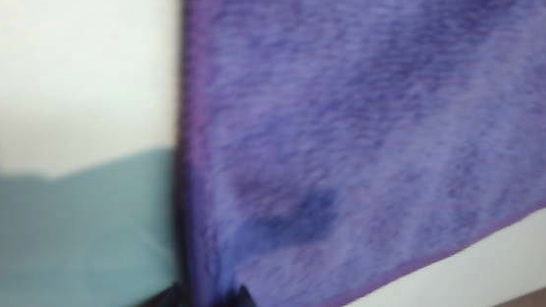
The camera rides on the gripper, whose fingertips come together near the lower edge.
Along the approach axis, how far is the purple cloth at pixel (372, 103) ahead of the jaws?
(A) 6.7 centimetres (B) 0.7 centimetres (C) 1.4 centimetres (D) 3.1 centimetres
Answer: D
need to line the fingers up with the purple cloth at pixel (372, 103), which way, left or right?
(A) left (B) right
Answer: B
